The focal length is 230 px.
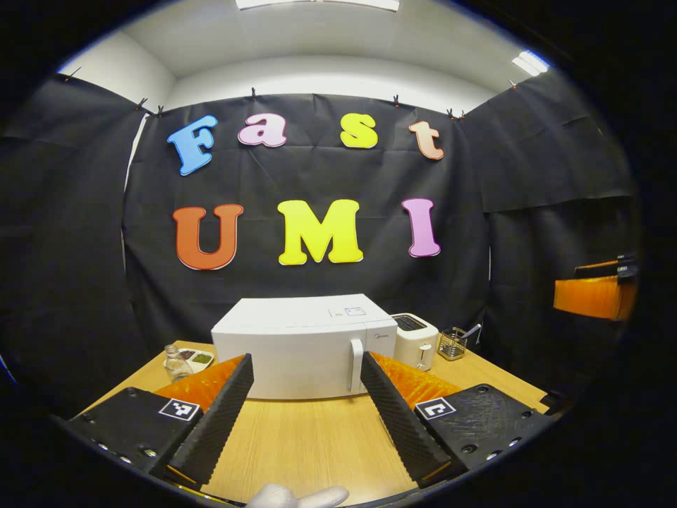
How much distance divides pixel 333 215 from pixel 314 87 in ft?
2.733

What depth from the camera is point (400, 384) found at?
102 millimetres

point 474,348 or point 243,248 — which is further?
point 474,348

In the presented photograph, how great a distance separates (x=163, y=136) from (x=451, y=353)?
1.520 metres

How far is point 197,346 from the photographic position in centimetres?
62.9

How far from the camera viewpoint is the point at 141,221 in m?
0.644

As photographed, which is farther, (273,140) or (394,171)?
(394,171)

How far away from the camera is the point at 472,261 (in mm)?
929

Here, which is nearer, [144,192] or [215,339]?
[215,339]

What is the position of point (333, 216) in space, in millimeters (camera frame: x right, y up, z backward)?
(-19, 167, -885)

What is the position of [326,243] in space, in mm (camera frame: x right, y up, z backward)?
(-45, 45, -874)

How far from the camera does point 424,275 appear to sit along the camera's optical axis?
93.2cm

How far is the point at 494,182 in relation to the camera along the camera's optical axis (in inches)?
33.52

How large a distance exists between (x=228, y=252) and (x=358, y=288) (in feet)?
1.743

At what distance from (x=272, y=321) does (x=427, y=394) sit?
1.314 feet

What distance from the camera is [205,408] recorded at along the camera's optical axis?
66 mm

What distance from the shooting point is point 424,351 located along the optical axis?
0.502 meters
